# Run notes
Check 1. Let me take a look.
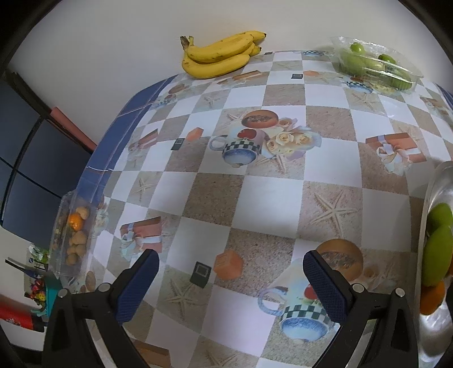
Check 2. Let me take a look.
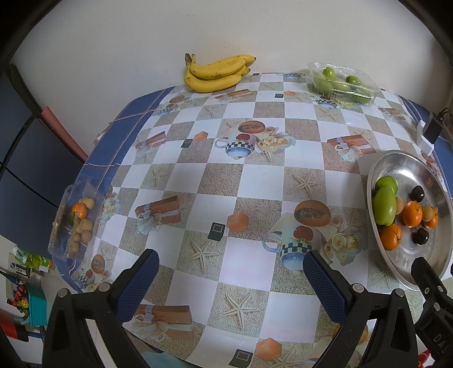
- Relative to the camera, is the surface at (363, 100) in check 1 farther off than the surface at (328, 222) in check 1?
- yes
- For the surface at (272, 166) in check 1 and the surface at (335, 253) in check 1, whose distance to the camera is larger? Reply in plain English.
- Of the surface at (272, 166) in check 1 and the surface at (335, 253) in check 1, the one sitting further away is the surface at (272, 166) in check 1.
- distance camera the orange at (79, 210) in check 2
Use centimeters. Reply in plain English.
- From the lens, the orange at (79, 210) in check 2 is about 28.2 cm away.
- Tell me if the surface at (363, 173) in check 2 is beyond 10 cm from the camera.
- yes
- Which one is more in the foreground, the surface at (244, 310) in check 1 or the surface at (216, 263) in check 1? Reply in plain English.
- In the depth comparison of the surface at (244, 310) in check 1 and the surface at (216, 263) in check 1, the closer one is the surface at (244, 310) in check 1.
